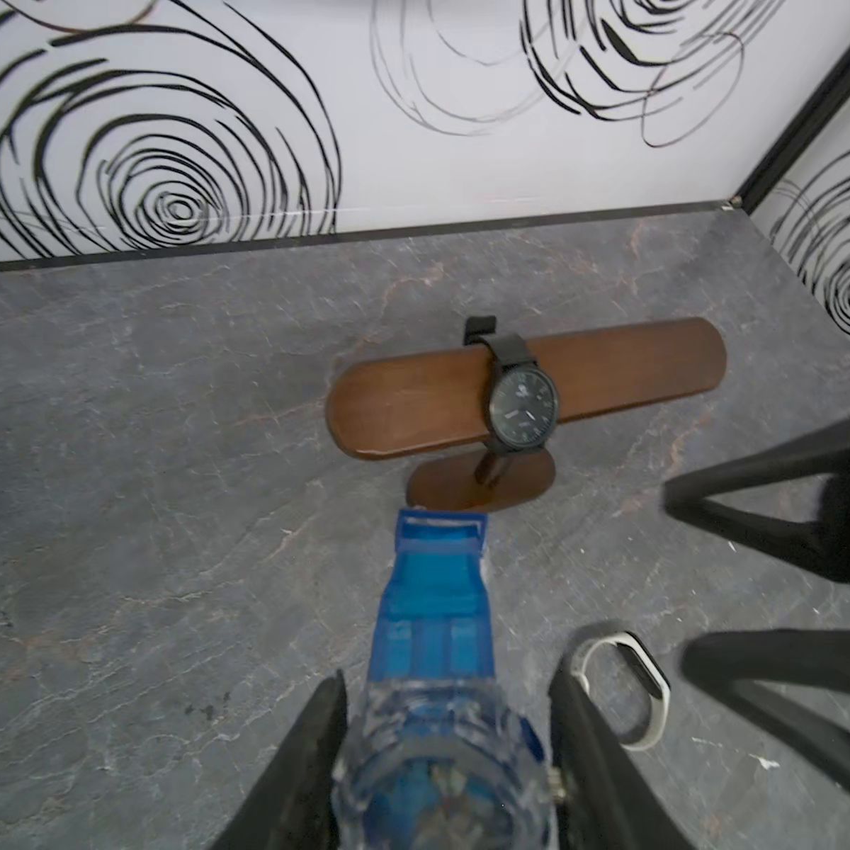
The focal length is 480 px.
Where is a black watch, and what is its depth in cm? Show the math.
Location: (523, 397)
Opposite edges: (508, 333), (528, 451)
Size in pixels = √((528 - 508)² + (451 - 333)²) = 120 px
Actual size ≈ 5.9 cm
Depth = focal length · actual size / size in pixels = 480 · 5.9 / 120 = 23.6 cm
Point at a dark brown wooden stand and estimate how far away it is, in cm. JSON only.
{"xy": [404, 405], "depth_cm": 22.9}
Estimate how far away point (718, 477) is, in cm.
18.5
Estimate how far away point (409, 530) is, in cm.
11.5
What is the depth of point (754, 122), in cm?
61.6
